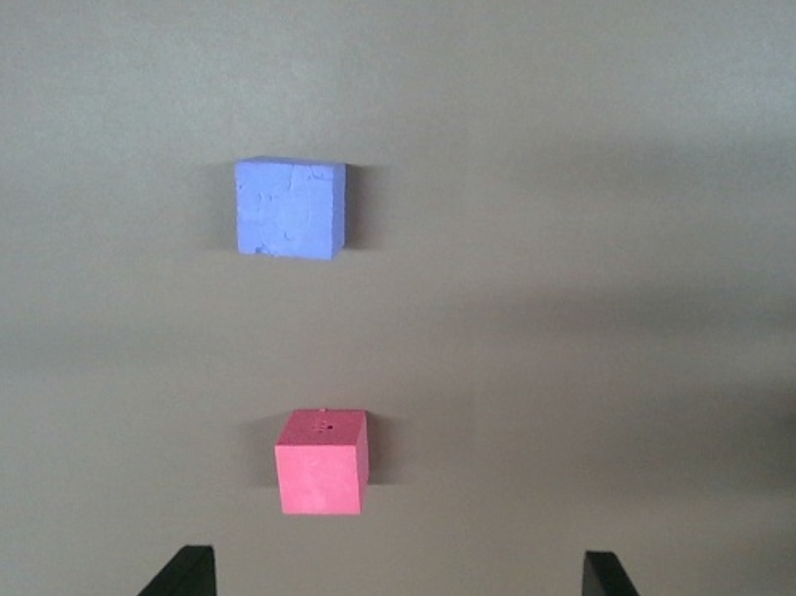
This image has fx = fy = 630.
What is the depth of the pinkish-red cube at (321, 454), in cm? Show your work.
Actual size ≈ 8.1 cm
Edge pixels: (321, 410), (321, 514)
Size in pixels = 514 − 410 = 104 px
Depth = focal length × actual size / size in pixels = 630 × 8.1 / 104 = 49.1 cm
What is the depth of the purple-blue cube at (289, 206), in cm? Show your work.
Actual size ≈ 6.0 cm
Edge pixels: (288, 255), (291, 159)
Size in pixels = √((291 − 288)² + (255 − 159)²) = 96 px
Depth = focal length × actual size / size in pixels = 630 × 6.0 / 96 = 39.4 cm
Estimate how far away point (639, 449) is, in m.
0.519
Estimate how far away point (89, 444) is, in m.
0.518
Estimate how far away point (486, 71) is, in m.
0.422
